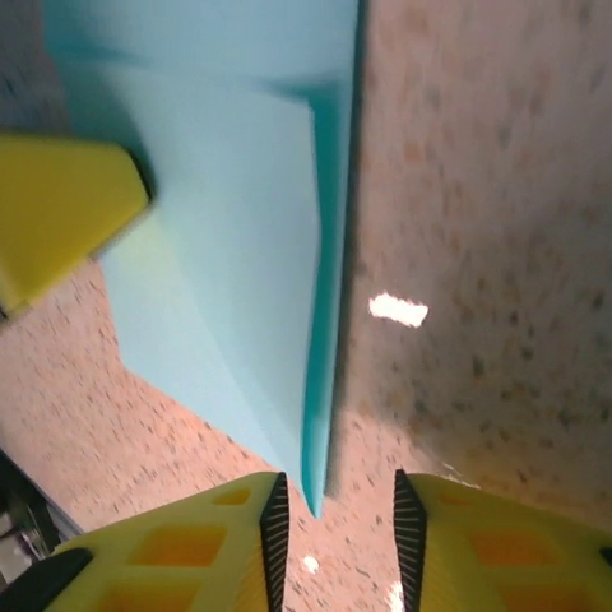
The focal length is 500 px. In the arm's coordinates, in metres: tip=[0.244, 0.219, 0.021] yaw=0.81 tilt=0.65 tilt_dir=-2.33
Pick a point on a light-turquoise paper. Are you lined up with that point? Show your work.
Light-turquoise paper: at (226, 94)
Going straight down, the gripper lands at: (386, 451)
Gap right in the image ≈ -0.037 m
Gap up in the image ≈ 0.067 m
Image right, in the arm's axes = (cos(yaw), sin(yaw)) = (cos(0.81), sin(0.81)) = (0.689, 0.724)
Image up, in the arm's axes = (-sin(yaw), cos(yaw)) = (-0.724, 0.689)
Move = gap right × image right + gap up × image up = -0.037 × (0.689, 0.724) + 0.067 × (-0.724, 0.689) = (-0.074, 0.019) m
New position = tip + move = (0.244, 0.219) + (-0.074, 0.019) = (0.170, 0.238) m
Distance to move = √((-0.074)² + 0.019²) = 0.076 m
Lined up (within 0.02 m)? 0.076 ≥ 0.02, so no
